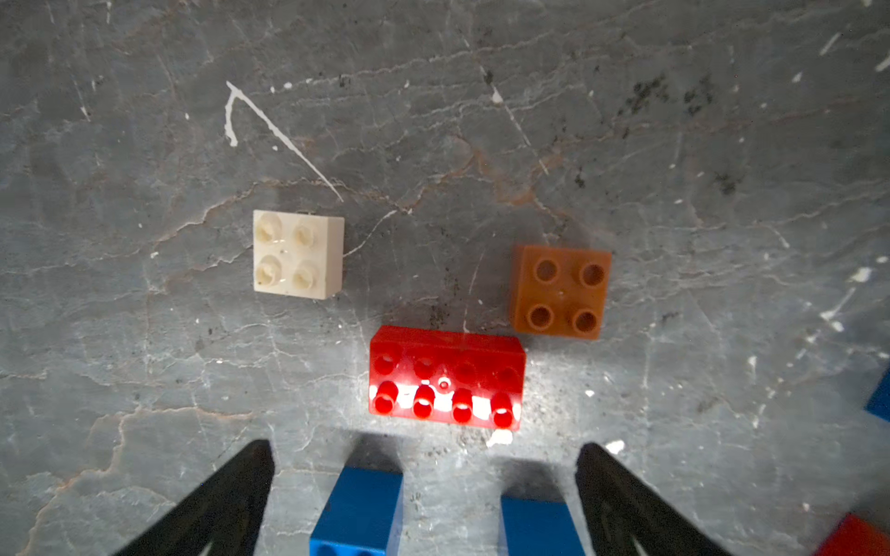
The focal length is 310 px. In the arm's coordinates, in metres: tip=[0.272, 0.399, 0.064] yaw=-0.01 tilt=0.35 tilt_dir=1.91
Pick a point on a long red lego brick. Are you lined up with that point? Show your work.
Long red lego brick: at (446, 377)
Going straight down, the gripper lands at: (440, 399)
Error right in the picture: about 0.002 m
Error up in the picture: about 0.009 m
Picture right, in the arm's axes = (cos(yaw), sin(yaw)) = (cos(-0.01), sin(-0.01)) = (1.000, -0.010)
Picture up, in the arm's axes = (-sin(yaw), cos(yaw)) = (0.010, 1.000)
Move = error right * picture right + error up * picture up = 0.002 * (1.000, -0.010) + 0.009 * (0.010, 1.000) = (0.002, 0.009) m
Goal = tip + move = (0.272, 0.399) + (0.002, 0.009) = (0.274, 0.408) m
Length of the move = sqrt(0.002^2 + 0.009^2) = 0.009 m
Lined up (within 0.02 m)? 0.009 < 0.02, so yes
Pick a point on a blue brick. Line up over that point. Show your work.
Blue brick: at (539, 531)
Going straight down, the gripper lands at: (440, 399)
Error right in the picture: about 0.044 m
Error up in the picture: about -0.058 m
Picture right, in the arm's axes = (cos(yaw), sin(yaw)) = (cos(-0.01), sin(-0.01)) = (1.000, -0.010)
Picture up, in the arm's axes = (-sin(yaw), cos(yaw)) = (0.010, 1.000)
Move = error right * picture right + error up * picture up = 0.044 * (1.000, -0.010) + (-0.058) * (0.010, 1.000) = (0.043, -0.058) m
Goal = tip + move = (0.272, 0.399) + (0.043, -0.058) = (0.315, 0.341) m
Length of the move = sqrt(0.043^2 + (-0.058)^2) = 0.072 m
Already lined up (within 0.02 m)? 0.072 >= 0.02, so no
